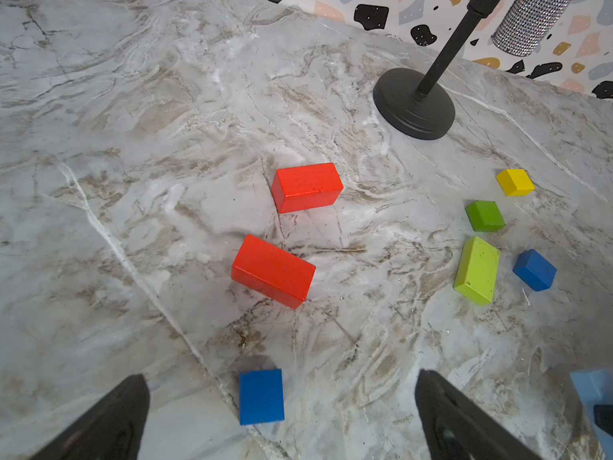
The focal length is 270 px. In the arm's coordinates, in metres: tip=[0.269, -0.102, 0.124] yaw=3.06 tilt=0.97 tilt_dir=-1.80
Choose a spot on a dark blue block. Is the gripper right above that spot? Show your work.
Dark blue block: pixel (260, 385)
Spot straight below the gripper: (247, 392)
Offset right in the image ≈ 0.009 m
Offset up in the image ≈ 0.004 m
Image right, in the arm's axes = (cos(yaw), sin(yaw)) = (cos(3.06), sin(3.06)) = (-0.997, 0.082)
Image up, in the arm's axes = (-sin(yaw), cos(yaw)) = (-0.082, -0.997)
Move = offset right × image right + offset up × image up = 0.009 × (-0.997, 0.082) + 0.004 × (-0.082, -0.997) = (-0.009, -0.003) m
Goal = tip + move = (0.269, -0.102) + (-0.009, -0.003) = (0.260, -0.105) m
Length of the move = √((-0.009)² + (-0.003)²) = 0.009 m
Lined up (within 0.02 m)? 0.009 < 0.02, so yes
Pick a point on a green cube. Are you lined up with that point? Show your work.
Green cube: pixel (485, 218)
Spot straight below the gripper: (247, 392)
Offset right in the image ≈ 0.253 m
Offset up in the image ≈ 0.157 m
Image right, in the arm's axes = (cos(yaw), sin(yaw)) = (cos(3.06), sin(3.06)) = (-0.997, 0.082)
Image up, in the arm's axes = (-sin(yaw), cos(yaw)) = (-0.082, -0.997)
Move = offset right × image right + offset up × image up = 0.253 × (-0.997, 0.082) + 0.157 × (-0.082, -0.997) = (-0.265, -0.136) m
Goal = tip + move = (0.269, -0.102) + (-0.265, -0.136) = (0.004, -0.238) m
Length of the move = √((-0.265)² + (-0.136)²) = 0.298 m
Lined up (within 0.02 m)? 0.298 ≥ 0.02, so no
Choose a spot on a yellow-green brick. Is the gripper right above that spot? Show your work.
Yellow-green brick: pixel (477, 271)
Spot straight below the gripper: (247, 392)
Offset right in the image ≈ 0.220 m
Offset up in the image ≈ 0.096 m
Image right, in the arm's axes = (cos(yaw), sin(yaw)) = (cos(3.06), sin(3.06)) = (-0.997, 0.082)
Image up, in the arm's axes = (-sin(yaw), cos(yaw)) = (-0.082, -0.997)
Move = offset right × image right + offset up × image up = 0.220 × (-0.997, 0.082) + 0.096 × (-0.082, -0.997) = (-0.227, -0.078) m
Goal = tip + move = (0.269, -0.102) + (-0.227, -0.078) = (0.042, -0.180) m
Length of the move = √((-0.227)² + (-0.078)²) = 0.240 m
Lined up (within 0.02 m)? 0.240 ≥ 0.02, so no
